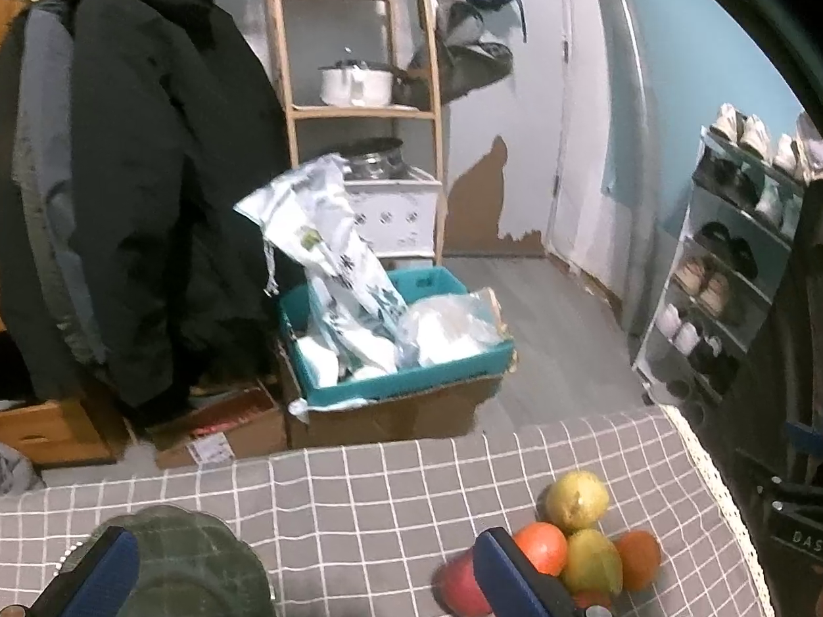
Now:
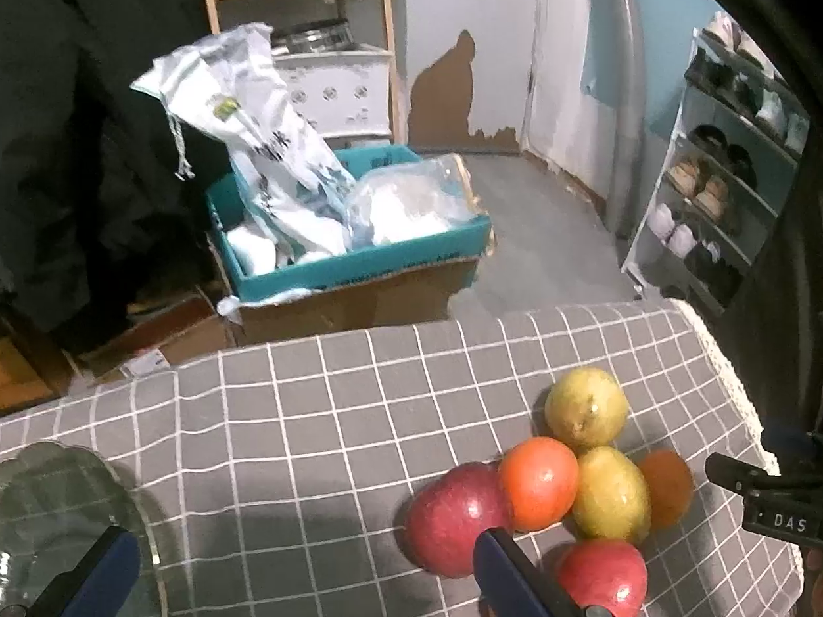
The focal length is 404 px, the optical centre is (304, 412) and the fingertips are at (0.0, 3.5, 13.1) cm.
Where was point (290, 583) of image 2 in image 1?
out of view
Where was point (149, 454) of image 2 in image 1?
[248, 523]
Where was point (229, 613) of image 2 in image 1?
out of view
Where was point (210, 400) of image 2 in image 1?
[298, 486]
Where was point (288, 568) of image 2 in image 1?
[355, 611]
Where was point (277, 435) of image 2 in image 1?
[349, 516]
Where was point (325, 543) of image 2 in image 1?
[383, 594]
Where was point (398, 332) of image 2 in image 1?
[439, 443]
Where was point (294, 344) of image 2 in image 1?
[363, 449]
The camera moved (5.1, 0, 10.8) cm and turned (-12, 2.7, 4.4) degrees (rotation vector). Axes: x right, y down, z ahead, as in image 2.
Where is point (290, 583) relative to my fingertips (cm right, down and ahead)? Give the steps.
Match in image 1: out of view, so can't triangulate
Estimated depth: about 23.9 cm
Right of the camera: about -0.9 cm
Down from the camera: about 10.8 cm
From the fingertips = (right, down, depth) - fingertips = (-0.9, 10.8, 23.9) - (0.0, 3.5, 13.1) = (-0.9, 7.3, 10.8) cm
Between the fingers? no
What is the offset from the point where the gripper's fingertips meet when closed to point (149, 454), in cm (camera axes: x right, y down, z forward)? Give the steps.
Match in image 1: (248, 523)
Lens distortion: too large to triangulate
Estimated depth: about 29.6 cm
Right of the camera: about -12.0 cm
Down from the camera: about 3.3 cm
From the fingertips = (right, down, depth) - fingertips = (-12.0, 3.3, 29.6) - (0.0, 3.5, 13.1) = (-12.0, -0.2, 16.5) cm
Between the fingers? no
